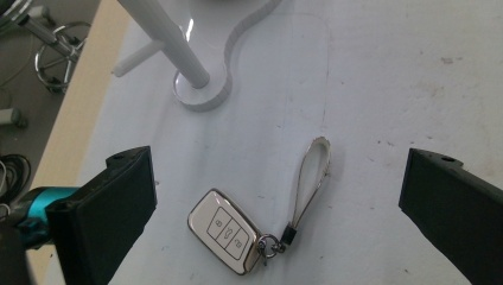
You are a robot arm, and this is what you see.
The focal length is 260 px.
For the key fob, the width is 37 mm.
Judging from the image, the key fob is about 64 mm long.
